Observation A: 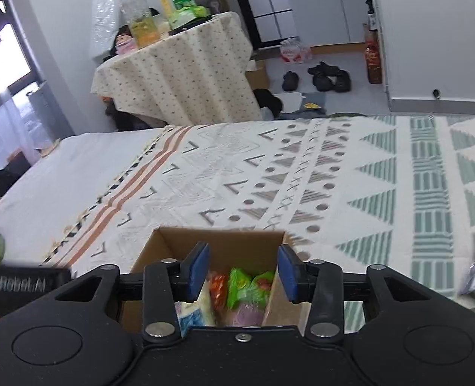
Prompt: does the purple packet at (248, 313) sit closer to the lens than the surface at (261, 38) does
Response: yes

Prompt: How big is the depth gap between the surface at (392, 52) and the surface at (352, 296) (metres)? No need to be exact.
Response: about 1.04 metres

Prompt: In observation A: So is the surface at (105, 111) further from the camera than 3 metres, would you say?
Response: no

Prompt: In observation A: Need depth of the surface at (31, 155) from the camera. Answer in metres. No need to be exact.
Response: about 2.12 metres

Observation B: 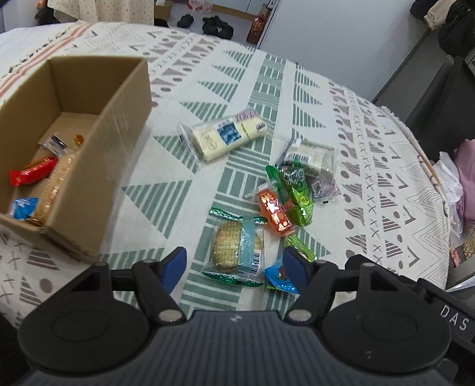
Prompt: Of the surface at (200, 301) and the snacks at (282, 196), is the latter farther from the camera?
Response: yes

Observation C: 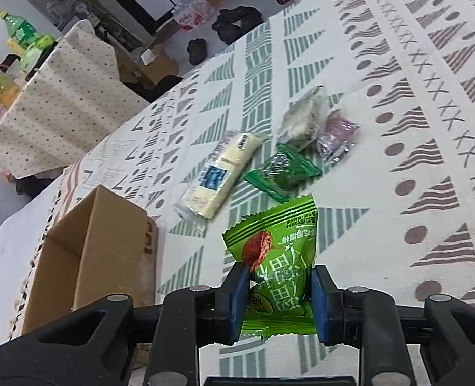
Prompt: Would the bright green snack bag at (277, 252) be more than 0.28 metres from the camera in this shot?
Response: no

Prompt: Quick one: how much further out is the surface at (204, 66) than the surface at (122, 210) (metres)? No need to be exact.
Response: about 0.29 metres

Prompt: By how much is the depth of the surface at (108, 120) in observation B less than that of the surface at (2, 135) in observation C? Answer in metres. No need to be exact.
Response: 0.84 metres

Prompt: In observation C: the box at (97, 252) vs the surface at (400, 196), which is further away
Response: the box at (97, 252)

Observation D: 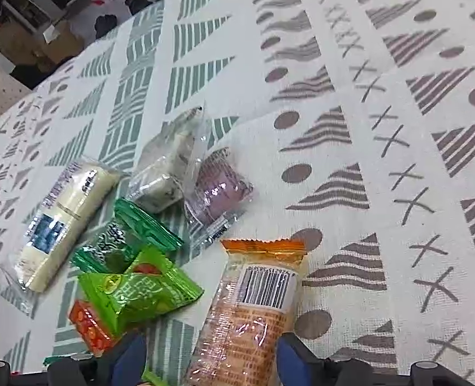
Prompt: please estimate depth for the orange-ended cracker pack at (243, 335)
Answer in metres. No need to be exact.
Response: about 0.16 metres

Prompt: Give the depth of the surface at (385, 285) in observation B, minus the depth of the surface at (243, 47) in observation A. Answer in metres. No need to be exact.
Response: -0.82 metres

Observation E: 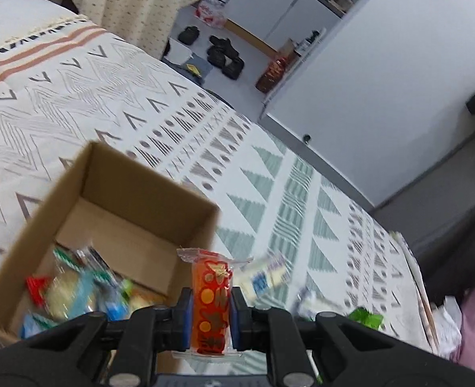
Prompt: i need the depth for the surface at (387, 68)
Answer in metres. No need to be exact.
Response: about 1.26 metres

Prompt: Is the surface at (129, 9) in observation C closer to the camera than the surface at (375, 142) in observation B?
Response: no

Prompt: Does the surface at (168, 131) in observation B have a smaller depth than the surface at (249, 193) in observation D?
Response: no

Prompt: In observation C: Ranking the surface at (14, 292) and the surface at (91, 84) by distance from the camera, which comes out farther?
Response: the surface at (91, 84)

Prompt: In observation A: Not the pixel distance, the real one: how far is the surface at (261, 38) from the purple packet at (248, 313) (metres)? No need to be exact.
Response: about 3.36 metres

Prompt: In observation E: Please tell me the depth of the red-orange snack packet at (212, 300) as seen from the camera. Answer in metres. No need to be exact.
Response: about 0.13 metres

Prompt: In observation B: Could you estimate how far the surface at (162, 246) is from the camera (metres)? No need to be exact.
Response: about 0.20 metres

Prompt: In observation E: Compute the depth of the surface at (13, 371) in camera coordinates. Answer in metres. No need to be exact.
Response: about 0.05 metres

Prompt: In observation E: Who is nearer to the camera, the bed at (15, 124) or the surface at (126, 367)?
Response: the surface at (126, 367)

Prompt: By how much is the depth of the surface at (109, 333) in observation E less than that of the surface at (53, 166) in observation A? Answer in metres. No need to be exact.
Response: 0.85 metres

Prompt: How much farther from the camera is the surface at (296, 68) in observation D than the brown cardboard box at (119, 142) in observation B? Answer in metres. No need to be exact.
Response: 0.11 metres

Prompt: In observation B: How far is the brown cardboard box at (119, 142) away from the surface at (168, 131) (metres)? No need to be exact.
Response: about 0.11 metres

